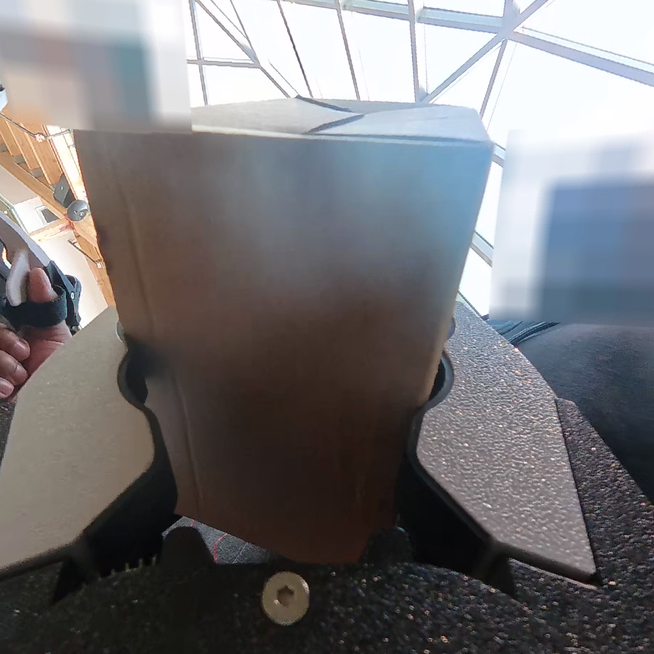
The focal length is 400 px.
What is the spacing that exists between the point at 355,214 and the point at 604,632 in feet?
0.221

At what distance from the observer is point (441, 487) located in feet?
0.228

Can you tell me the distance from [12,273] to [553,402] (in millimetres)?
353

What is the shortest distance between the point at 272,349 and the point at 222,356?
0.013 m

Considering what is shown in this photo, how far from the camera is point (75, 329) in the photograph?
1.175 feet

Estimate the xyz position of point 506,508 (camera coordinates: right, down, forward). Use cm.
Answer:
(2.8, 2.9, 6.7)

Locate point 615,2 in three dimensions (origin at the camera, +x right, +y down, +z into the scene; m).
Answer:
(1.738, -1.989, 2.632)

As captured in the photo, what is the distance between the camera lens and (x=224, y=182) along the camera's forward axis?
71 mm

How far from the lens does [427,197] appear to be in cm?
6.7

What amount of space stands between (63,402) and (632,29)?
143.59 inches

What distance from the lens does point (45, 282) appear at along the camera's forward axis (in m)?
0.309

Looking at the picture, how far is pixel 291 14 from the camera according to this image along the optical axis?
4.535m

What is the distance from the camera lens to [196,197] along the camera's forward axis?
7.3 cm

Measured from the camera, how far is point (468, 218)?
6.8 cm

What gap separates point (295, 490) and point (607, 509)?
0.070 meters

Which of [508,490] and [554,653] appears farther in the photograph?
[508,490]

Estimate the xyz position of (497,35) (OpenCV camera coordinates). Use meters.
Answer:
(1.327, -2.341, 3.343)

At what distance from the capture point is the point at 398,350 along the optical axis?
0.084 metres

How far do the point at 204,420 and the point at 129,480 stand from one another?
0.039 m
